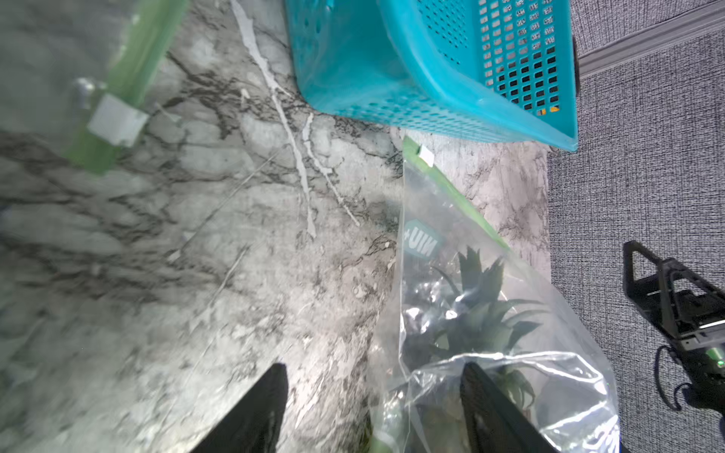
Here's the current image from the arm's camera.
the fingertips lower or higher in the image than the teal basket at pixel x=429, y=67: lower
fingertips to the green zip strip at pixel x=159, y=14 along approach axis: 47 mm
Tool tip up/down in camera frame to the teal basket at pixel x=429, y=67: up
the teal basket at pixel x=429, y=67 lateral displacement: right: 18 mm
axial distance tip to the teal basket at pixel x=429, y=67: 31 mm
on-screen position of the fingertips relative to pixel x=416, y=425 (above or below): above
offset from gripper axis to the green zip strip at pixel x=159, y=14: left: 73 mm / up: 111 mm
